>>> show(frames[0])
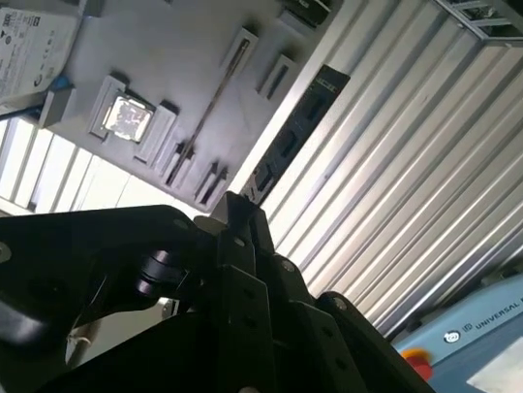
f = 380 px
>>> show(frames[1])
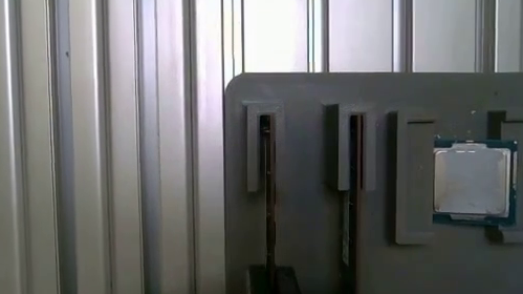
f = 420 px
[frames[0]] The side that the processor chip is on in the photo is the left.
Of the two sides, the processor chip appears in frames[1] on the right.
